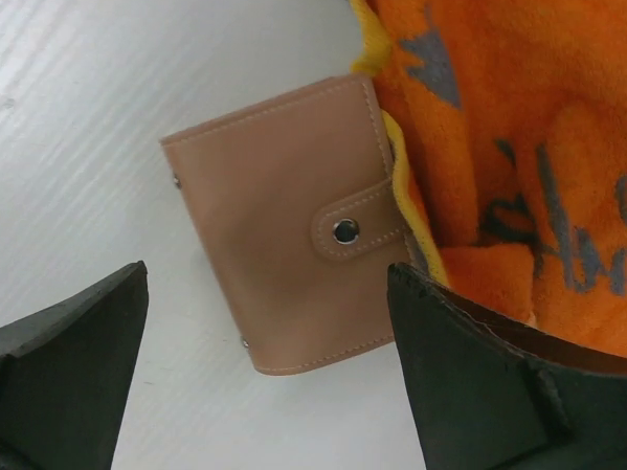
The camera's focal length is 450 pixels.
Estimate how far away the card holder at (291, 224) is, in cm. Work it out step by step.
Physical span ≈ 10.6 cm
Edges: (261, 101), (354, 356)
Apparent span = √((354 − 261)² + (356 − 101)²) = 271 px
Distance = focal length × physical span ÷ apparent span = 450 × 10.6 ÷ 271 = 17.6 cm
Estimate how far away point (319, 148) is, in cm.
16.3
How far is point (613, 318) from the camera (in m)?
0.168
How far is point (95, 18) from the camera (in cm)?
16.4
